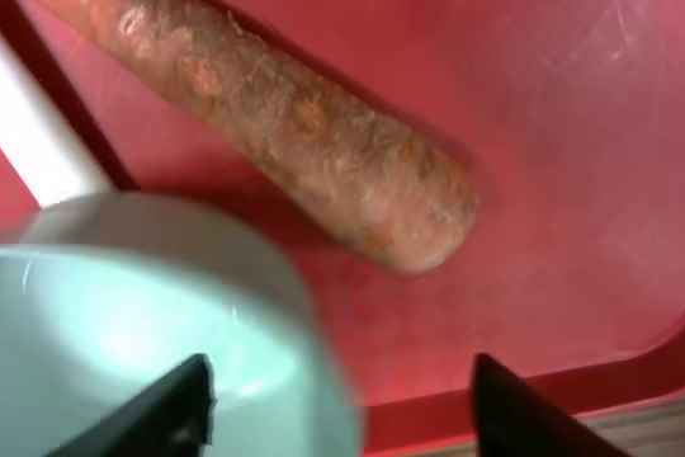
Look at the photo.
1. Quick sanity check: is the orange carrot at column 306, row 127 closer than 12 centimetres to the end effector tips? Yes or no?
yes
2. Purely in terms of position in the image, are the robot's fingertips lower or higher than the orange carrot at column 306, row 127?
lower
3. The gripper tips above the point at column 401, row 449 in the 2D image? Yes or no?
yes
